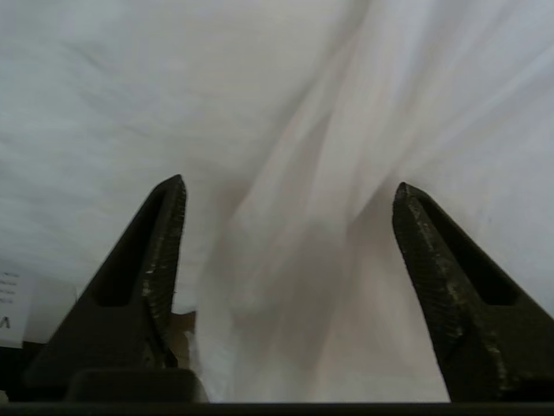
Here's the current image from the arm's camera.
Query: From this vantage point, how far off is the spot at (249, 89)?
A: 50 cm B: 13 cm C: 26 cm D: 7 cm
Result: B
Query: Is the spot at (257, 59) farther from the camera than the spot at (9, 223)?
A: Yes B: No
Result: B
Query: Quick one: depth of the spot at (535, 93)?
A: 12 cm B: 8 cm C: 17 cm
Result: A
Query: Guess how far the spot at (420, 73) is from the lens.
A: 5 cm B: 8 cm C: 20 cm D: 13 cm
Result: D
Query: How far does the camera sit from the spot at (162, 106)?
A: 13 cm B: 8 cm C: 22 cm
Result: A
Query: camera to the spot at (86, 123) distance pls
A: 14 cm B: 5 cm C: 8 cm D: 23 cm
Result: A
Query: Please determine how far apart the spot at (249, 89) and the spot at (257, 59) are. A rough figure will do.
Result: 1 cm
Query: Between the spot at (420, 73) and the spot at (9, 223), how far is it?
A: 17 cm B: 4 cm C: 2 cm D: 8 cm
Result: A
